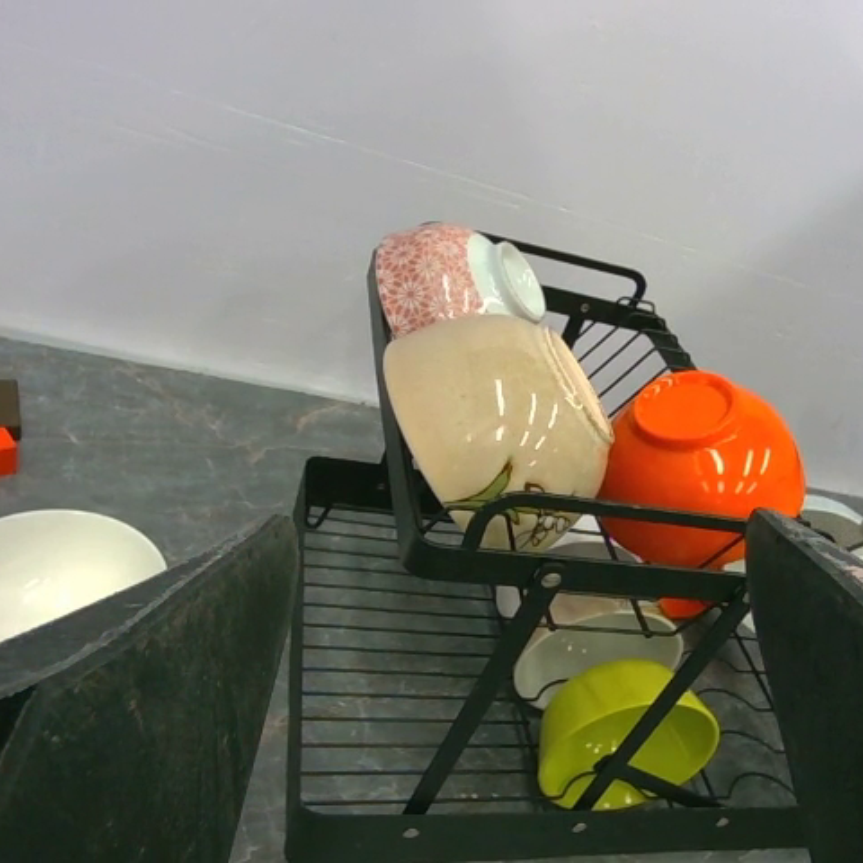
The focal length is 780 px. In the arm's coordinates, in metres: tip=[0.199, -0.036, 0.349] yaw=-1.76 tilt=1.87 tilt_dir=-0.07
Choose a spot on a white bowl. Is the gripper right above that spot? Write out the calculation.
White bowl: pixel (36, 561)
Going straight down, the gripper lands: below the image
Gap right in the image ≈ -0.195 m
Gap up in the image ≈ 0.225 m
Image right, in the arm's axes = (cos(yaw), sin(yaw)) = (cos(-1.76), sin(-1.76)) = (-0.188, -0.982)
Image up, in the arm's axes = (-sin(yaw), cos(yaw)) = (0.982, -0.188)
Move = gap right × image right + gap up × image up = -0.195 × (-0.188, -0.982) + 0.225 × (0.982, -0.188) = (0.258, 0.149) m
Target = tip + move = (0.199, -0.036) + (0.258, 0.149) = (0.457, 0.113) m
Length of the move = √(0.258² + 0.149²) = 0.298 m
Lined up (within 0.02 m)? 0.298 ≥ 0.02, so no
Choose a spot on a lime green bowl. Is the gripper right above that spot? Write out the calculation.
Lime green bowl: pixel (603, 700)
Going straight down, the gripper lands: below the image
Gap right in the image ≈ 0.136 m
Gap up in the image ≈ 0.177 m
Image right, in the arm's axes = (cos(yaw), sin(yaw)) = (cos(-1.76), sin(-1.76)) = (-0.188, -0.982)
Image up, in the arm's axes = (-sin(yaw), cos(yaw)) = (0.982, -0.188)
Move = gap right × image right + gap up × image up = 0.136 × (-0.188, -0.982) + 0.177 × (0.982, -0.188) = (0.148, -0.167) m
Target = tip + move = (0.199, -0.036) + (0.148, -0.167) = (0.347, -0.203) m
Length of the move = √(0.148² + (-0.167)²) = 0.223 m
Lined up (within 0.02 m)? 0.223 ≥ 0.02, so no
